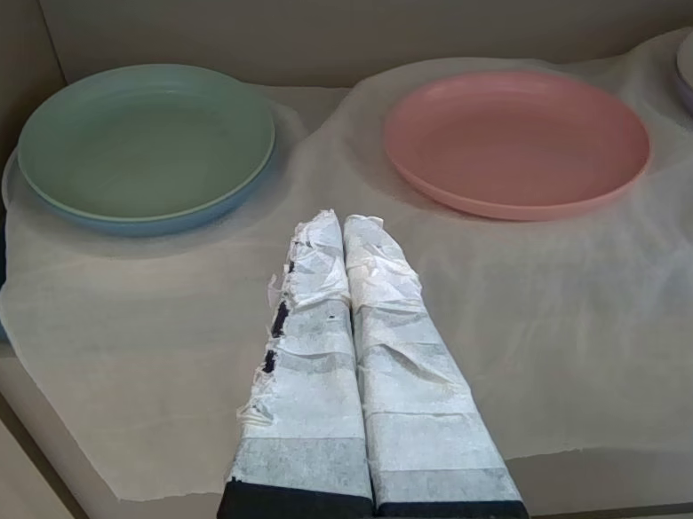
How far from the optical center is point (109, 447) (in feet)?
1.55

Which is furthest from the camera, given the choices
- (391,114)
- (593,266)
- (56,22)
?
(56,22)

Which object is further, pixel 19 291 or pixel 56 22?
pixel 56 22

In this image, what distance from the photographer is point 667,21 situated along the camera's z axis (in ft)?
2.20

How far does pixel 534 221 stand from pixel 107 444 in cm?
38.3

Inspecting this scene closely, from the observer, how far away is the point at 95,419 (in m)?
0.44

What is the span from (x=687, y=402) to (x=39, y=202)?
1.713 feet

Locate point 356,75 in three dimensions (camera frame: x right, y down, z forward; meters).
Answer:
(0.010, -0.208, 0.665)

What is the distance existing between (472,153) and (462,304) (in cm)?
13.5

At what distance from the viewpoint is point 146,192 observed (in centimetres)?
42.3

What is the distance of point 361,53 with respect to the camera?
649 millimetres

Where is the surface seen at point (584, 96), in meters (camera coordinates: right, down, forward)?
(0.199, -0.138, 0.509)

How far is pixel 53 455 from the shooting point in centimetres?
49.2

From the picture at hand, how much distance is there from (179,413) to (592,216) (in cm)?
34.4

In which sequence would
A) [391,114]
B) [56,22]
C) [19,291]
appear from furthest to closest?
[56,22] → [391,114] → [19,291]

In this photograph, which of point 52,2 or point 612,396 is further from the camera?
point 52,2

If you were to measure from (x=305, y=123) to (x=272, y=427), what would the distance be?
0.49m

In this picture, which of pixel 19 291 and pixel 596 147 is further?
pixel 596 147

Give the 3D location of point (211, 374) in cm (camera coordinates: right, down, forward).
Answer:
(-10.1, 8.6, 42.2)

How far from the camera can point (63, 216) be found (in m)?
0.38

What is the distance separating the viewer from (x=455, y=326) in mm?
419

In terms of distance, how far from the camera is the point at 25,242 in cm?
37.7

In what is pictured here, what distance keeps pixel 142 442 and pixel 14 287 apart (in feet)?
0.59
